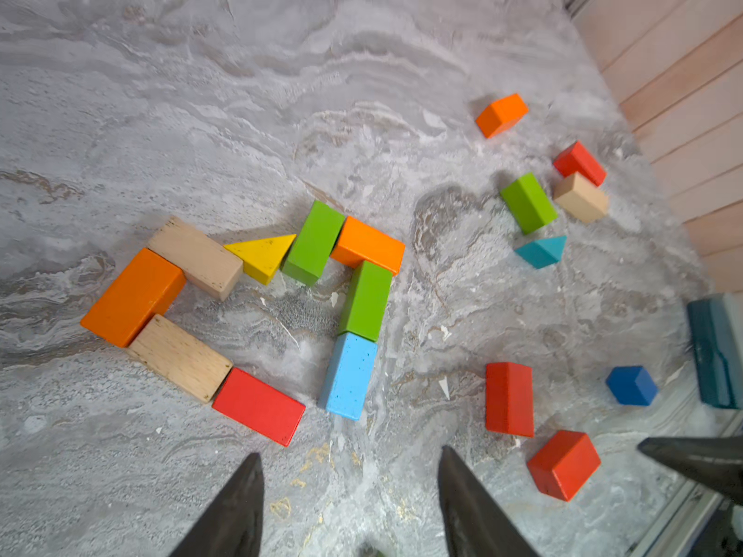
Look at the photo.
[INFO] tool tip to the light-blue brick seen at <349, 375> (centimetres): 14.2
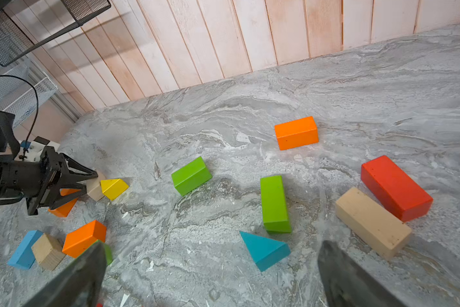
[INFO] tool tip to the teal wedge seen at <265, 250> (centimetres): 17.0
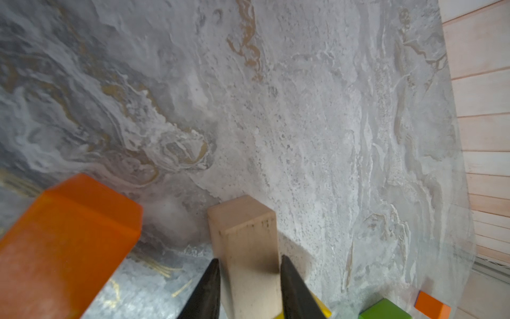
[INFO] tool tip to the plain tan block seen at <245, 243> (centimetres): 1.9
